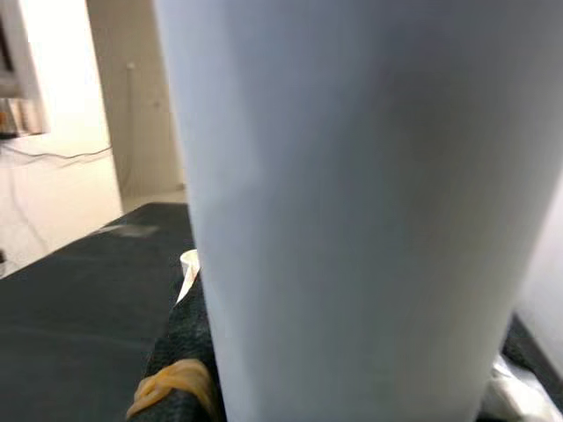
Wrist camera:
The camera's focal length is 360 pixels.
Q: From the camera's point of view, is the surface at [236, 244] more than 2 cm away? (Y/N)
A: Y
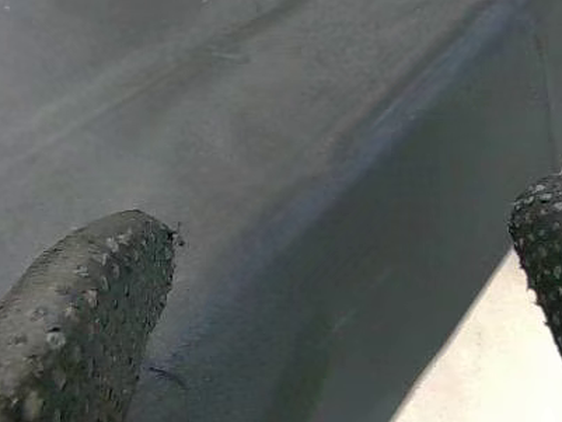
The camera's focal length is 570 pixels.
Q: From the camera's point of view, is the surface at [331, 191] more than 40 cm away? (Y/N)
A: N
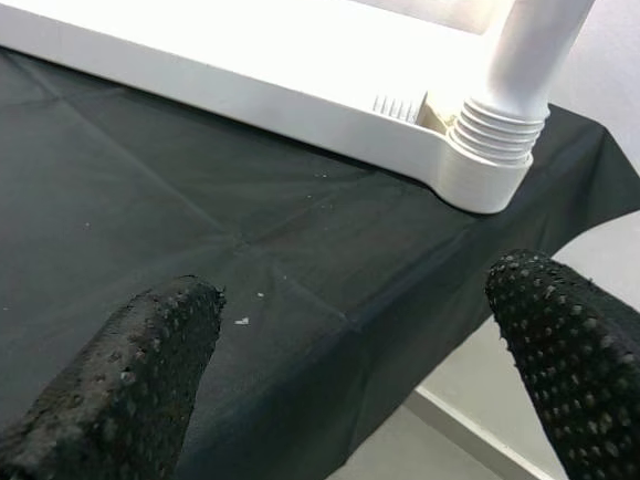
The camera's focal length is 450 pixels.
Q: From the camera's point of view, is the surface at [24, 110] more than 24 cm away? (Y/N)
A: Y
